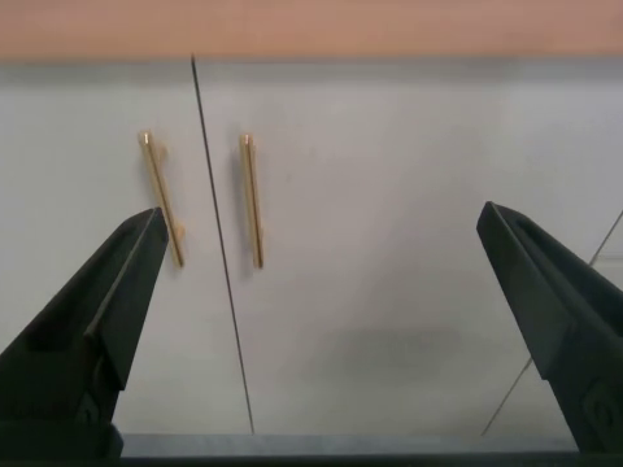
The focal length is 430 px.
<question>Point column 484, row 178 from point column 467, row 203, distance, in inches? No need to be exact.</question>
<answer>approx. 1 inch</answer>
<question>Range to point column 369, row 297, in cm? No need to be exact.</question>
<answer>approx. 49 centimetres</answer>
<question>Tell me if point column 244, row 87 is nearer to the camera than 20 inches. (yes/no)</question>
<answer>yes</answer>
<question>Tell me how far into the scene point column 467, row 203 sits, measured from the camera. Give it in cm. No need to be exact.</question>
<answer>approx. 39 centimetres</answer>
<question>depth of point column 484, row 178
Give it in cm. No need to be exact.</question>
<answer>approx. 37 centimetres</answer>
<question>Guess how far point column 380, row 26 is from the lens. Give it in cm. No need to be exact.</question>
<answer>approx. 28 centimetres</answer>
